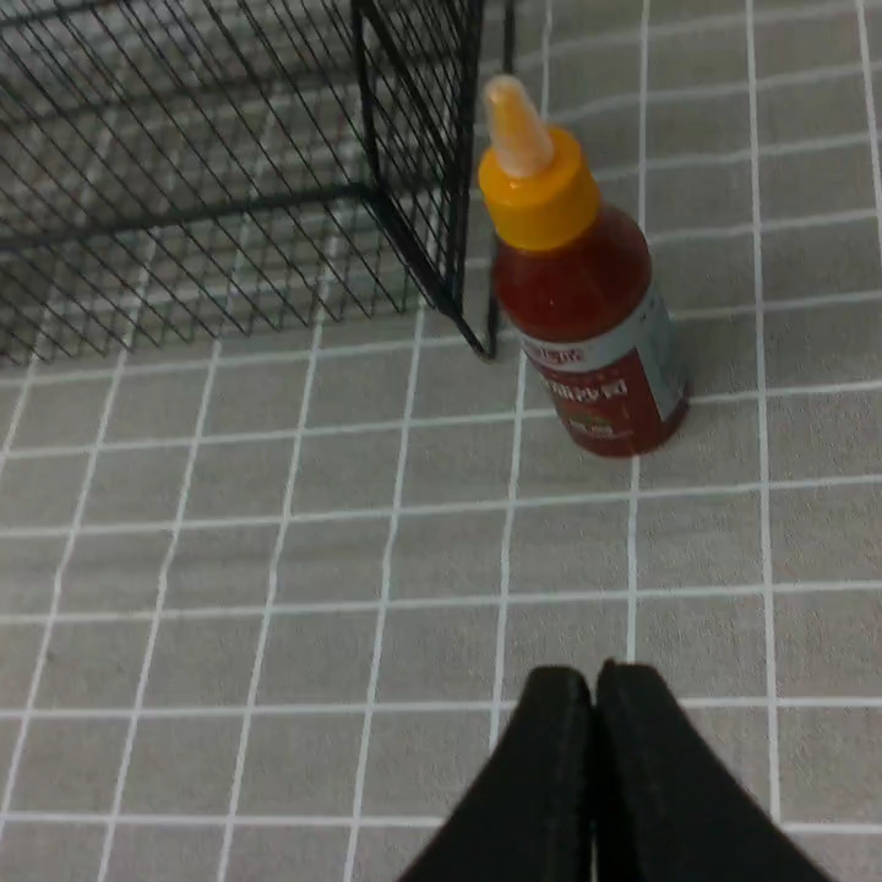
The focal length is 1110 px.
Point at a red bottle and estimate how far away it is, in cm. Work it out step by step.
Pixel: (589, 319)
Opposite edges: (498, 304), (640, 227)
Apparent span = sqrt((640 - 498)^2 + (304 - 227)^2) = 162 px
Physical span: about 5.0 cm
Depth = focal length * physical span / apparent span = 1110 * 5.0 / 162 = 34.3 cm
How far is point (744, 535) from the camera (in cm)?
40.1
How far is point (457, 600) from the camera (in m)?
0.421
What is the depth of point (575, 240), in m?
0.322
